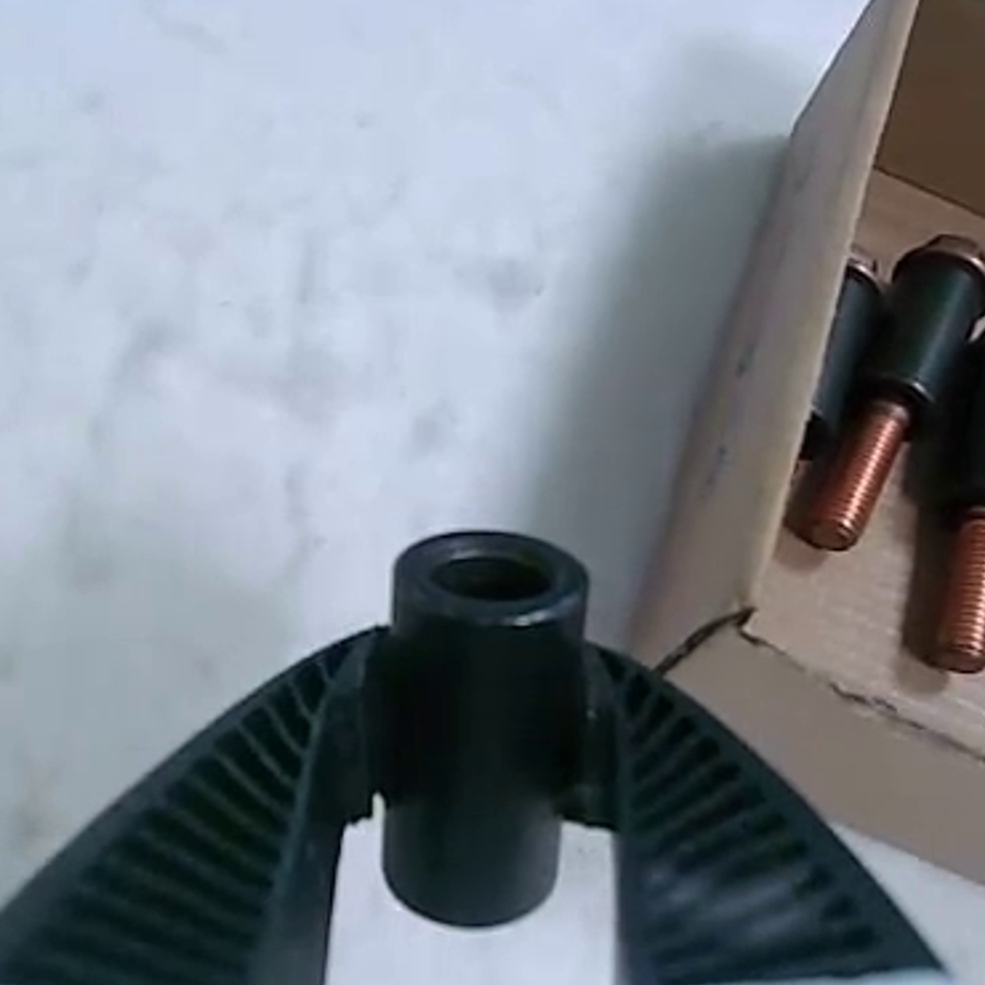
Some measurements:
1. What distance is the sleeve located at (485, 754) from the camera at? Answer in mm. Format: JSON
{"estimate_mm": 120}
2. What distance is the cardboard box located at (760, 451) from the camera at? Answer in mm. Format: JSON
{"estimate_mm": 173}
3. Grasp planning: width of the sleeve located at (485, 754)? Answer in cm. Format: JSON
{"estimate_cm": 2.2}
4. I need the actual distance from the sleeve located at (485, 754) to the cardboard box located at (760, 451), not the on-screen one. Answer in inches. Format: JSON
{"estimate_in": 2.8}
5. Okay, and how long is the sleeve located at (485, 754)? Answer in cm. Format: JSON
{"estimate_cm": 4.2}
